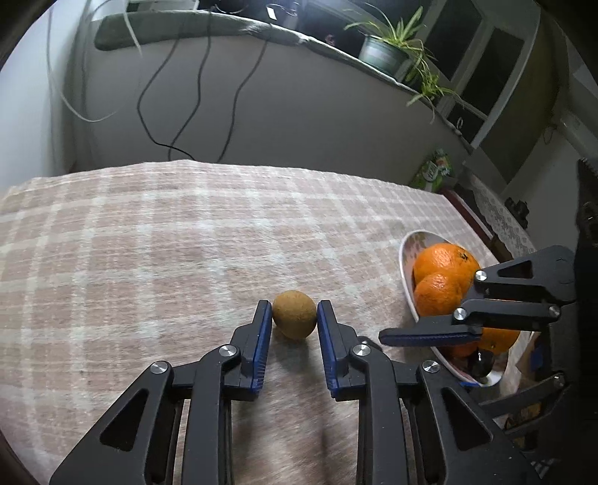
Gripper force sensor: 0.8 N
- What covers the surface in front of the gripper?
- A plaid cloth
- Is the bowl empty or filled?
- Filled with fruit
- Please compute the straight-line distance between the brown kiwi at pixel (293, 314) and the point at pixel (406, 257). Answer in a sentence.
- The distance separating the brown kiwi at pixel (293, 314) and the point at pixel (406, 257) is roughly 12.3 centimetres.
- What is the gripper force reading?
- 0.8 N
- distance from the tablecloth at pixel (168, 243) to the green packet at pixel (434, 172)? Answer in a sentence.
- The distance from the tablecloth at pixel (168, 243) to the green packet at pixel (434, 172) is 100.1 centimetres.
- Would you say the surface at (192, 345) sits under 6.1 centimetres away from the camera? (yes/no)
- No
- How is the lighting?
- The lighting is dim and uneven, with dark areas around the edges.
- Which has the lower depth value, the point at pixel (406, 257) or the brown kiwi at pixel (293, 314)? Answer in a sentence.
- Comparing how far the point at pixel (406, 257) and the brown kiwi at pixel (293, 314) are from the camera, the nearer is the brown kiwi.
